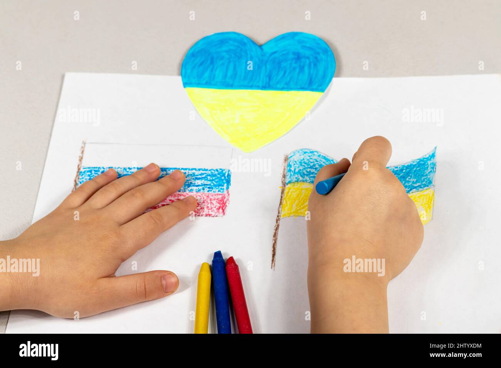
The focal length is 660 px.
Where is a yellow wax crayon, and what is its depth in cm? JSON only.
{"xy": [203, 300], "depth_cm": 46.3}
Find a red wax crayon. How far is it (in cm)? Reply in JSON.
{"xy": [238, 296], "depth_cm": 46.3}
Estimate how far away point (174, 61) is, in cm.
61.2
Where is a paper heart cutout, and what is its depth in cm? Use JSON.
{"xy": [256, 83], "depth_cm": 57.9}
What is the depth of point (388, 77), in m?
0.58
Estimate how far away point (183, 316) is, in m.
0.47
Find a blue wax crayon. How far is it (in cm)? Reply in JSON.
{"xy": [221, 293], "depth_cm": 46.3}
